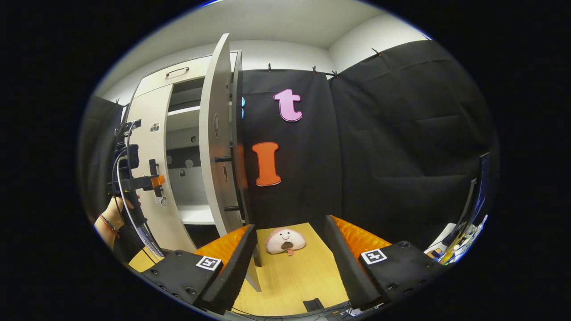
Looking at point (343, 81) and point (378, 136), the one further back is point (343, 81).
Point (300, 230) lies at roughly 21.3 inches from the camera.
Seen from the camera, point (386, 157) lies at a depth of 18.6 inches.
In camera coordinates, point (219, 249) has a depth of 3.3 inches.
